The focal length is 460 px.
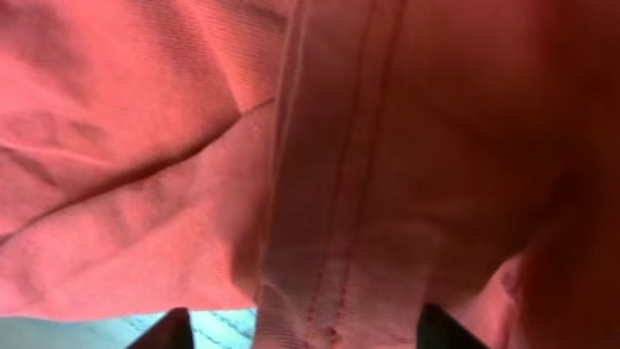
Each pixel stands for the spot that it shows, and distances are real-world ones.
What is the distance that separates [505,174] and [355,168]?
0.036 metres

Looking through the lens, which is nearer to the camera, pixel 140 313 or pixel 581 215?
pixel 581 215

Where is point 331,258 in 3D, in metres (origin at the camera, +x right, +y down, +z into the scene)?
(0.005, 0.020, 0.109)

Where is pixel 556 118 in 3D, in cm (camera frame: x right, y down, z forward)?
(5.7, -1.3, 10.5)

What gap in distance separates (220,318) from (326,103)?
85mm

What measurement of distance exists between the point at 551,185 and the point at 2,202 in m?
0.154

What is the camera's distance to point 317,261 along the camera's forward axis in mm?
109

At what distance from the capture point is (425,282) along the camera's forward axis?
0.112 metres

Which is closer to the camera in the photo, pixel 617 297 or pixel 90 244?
pixel 617 297

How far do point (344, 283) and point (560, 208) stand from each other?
0.181 ft

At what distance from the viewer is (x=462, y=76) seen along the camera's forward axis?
100 mm

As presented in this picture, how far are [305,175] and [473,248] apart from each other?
1.76 inches

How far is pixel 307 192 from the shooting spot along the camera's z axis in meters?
0.106

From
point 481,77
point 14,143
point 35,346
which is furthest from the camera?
point 35,346

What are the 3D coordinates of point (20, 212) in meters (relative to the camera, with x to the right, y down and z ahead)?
(-0.088, 0.012, 0.136)

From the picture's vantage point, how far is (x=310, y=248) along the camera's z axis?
10.9cm

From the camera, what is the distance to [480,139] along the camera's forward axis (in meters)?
0.105

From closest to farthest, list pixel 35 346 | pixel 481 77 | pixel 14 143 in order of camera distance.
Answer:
1. pixel 481 77
2. pixel 14 143
3. pixel 35 346

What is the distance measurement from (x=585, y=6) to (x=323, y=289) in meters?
0.086

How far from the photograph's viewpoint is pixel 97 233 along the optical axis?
13.3 centimetres

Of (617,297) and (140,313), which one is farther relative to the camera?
(140,313)

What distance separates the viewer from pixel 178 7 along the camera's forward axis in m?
0.112

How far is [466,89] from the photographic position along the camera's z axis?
0.101 metres
